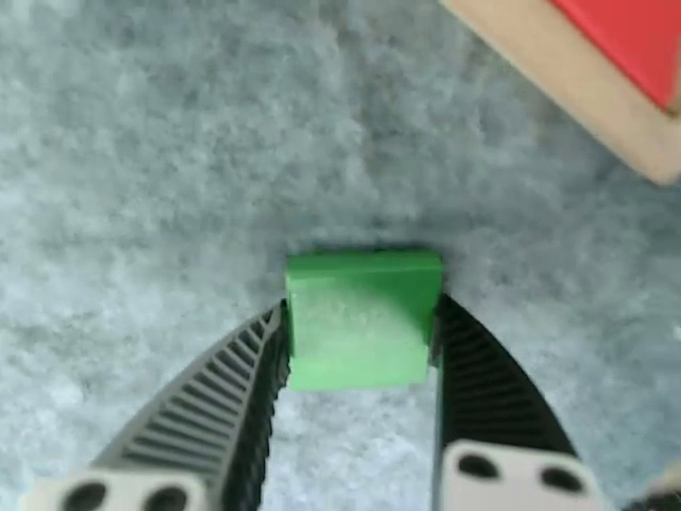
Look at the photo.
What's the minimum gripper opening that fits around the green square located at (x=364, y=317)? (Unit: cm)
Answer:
That'd be about 3.5 centimeters.
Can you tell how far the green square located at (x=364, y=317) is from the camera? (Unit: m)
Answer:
It's roughly 0.115 meters from the lens.
